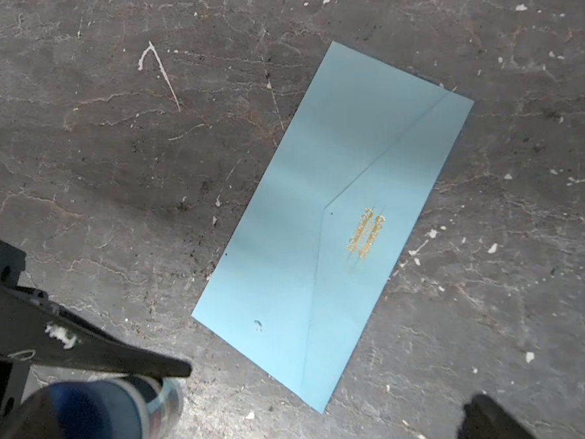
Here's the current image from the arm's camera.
Query: How wide is the plain light blue paper envelope located at <323, 230>, for grasping purposes?
1. 4 centimetres
2. 19 centimetres
3. 6 centimetres
4. 11 centimetres
Result: 4
Query: length the plain light blue paper envelope located at <323, 230> please
1. 22 centimetres
2. 11 centimetres
Result: 1
Query: Need depth of the plain light blue paper envelope located at <323, 230> from the camera.
1. 31 centimetres
2. 17 centimetres
Result: 1
